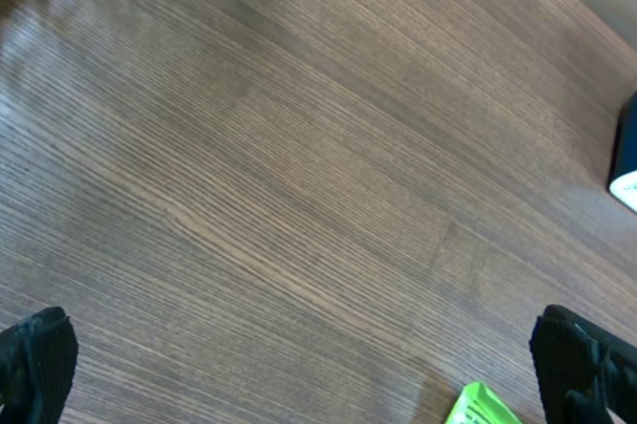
My fingers need to get to the green packet. Left or right, up or down, forward or back, by how much each? Use metres.
right by 0.100 / down by 0.170 / forward by 0.113
